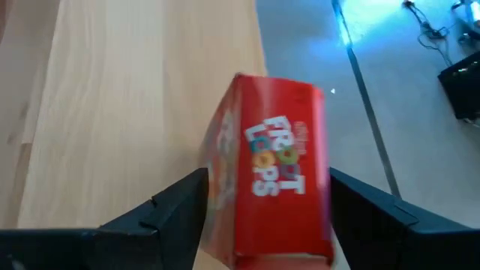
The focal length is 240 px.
**Self-check: in my camera frame, up or down to aim at the red box seen at (264, 151)? Format: JSON**
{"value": "up"}

**How far must the arm move sideways so the gripper is aligned with the red box seen at (264, 151)? (Unit: millimeters) No need to be exact. Format: JSON Use signs: + is right.**
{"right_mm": -4}

